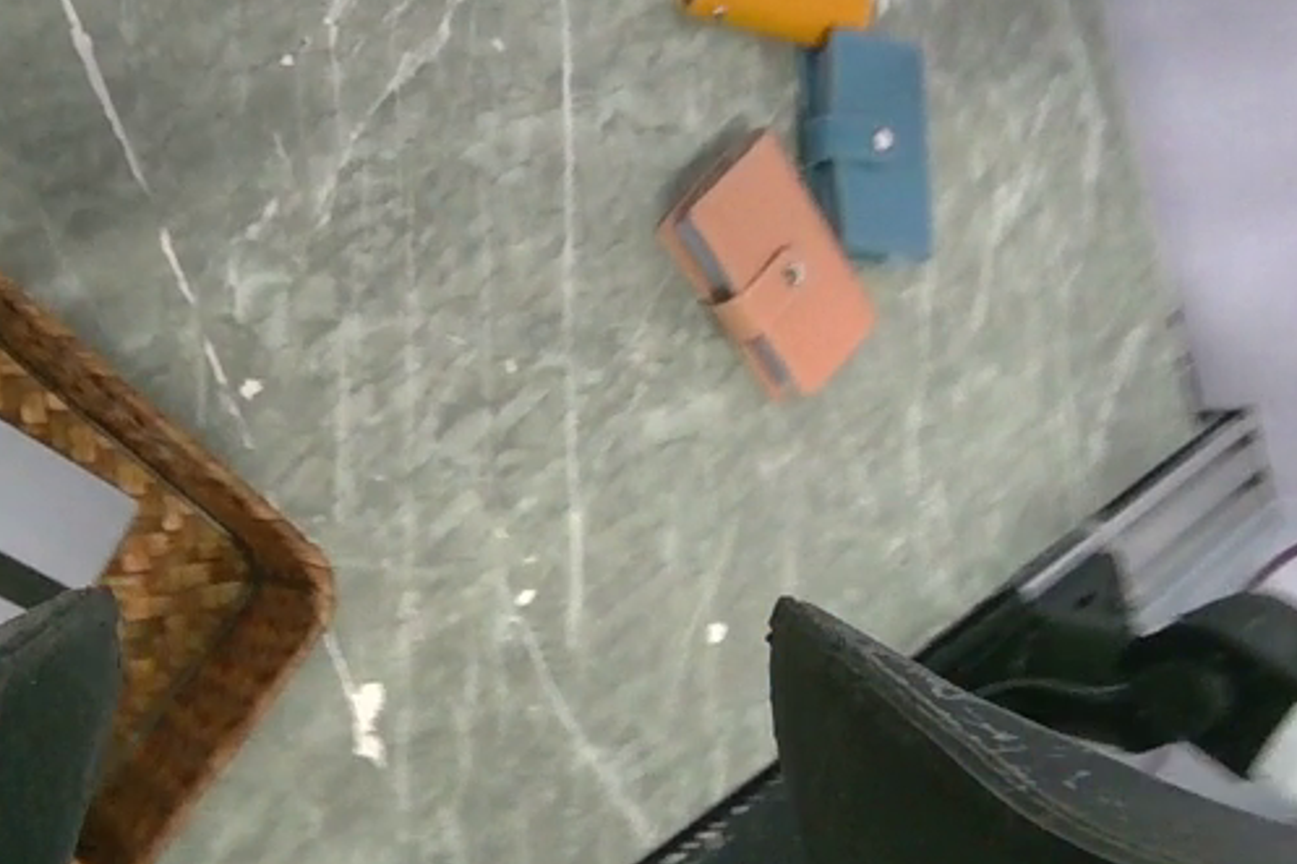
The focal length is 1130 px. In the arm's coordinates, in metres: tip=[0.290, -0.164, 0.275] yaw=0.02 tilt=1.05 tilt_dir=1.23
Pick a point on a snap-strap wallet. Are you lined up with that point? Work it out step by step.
Snap-strap wallet: pixel (745, 233)
Where the gripper would land if it went straight down: (62, 579)
Gap right in the image: about 0.272 m
Gap up in the image: about 0.150 m
Image right, in the arm's axes = (cos(yaw), sin(yaw)) = (cos(0.02), sin(0.02)) = (1.000, 0.020)
Image up, in the arm's axes = (-sin(yaw), cos(yaw)) = (-0.020, 1.000)
Move = gap right * image right + gap up * image up = 0.272 * (1.000, 0.020) + 0.150 * (-0.020, 1.000) = (0.269, 0.155) m
New position = tip + move = (0.290, -0.164) + (0.269, 0.155) = (0.559, -0.009) m
Length of the move = sqrt(0.269^2 + 0.155^2) = 0.310 m
Lined up (within 0.02 m)? 0.310 >= 0.02, so no
